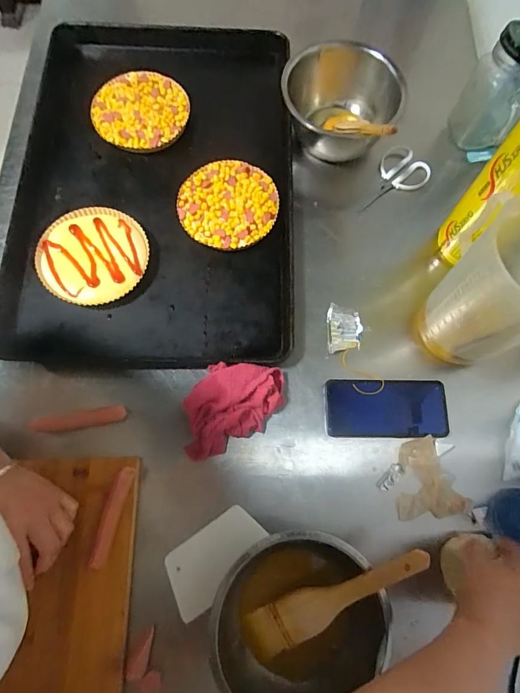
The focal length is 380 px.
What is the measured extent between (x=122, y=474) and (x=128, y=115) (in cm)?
53.5

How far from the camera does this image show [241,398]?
46.8 cm

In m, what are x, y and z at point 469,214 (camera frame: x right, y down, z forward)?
(0.279, -0.173, 0.499)

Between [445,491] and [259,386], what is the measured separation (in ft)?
0.879

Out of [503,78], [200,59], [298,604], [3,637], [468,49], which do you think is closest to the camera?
[3,637]

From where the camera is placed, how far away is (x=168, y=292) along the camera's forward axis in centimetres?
56.1

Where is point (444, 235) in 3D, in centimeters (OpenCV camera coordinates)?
(27.1, -15.9, 54.8)

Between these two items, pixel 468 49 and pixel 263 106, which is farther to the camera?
pixel 468 49

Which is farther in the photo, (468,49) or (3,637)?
(468,49)

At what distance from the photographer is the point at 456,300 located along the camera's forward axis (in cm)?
43.3

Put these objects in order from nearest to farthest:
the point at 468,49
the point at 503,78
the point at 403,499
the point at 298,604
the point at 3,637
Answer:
the point at 3,637, the point at 298,604, the point at 403,499, the point at 503,78, the point at 468,49

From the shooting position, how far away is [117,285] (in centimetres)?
53.1

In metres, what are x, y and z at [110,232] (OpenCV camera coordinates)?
(-0.212, -0.161, 0.560)

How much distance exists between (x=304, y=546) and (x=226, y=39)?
78.9 cm

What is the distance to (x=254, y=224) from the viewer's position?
0.558 meters

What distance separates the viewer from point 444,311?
46.2 centimetres

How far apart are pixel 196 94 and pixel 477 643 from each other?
899 mm

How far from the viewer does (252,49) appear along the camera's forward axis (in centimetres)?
66.8

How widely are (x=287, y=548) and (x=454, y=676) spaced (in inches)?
7.79

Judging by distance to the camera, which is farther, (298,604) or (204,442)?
(204,442)

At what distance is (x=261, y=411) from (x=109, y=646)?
0.303 m

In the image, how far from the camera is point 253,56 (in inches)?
26.69

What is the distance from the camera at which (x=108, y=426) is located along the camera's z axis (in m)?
0.521
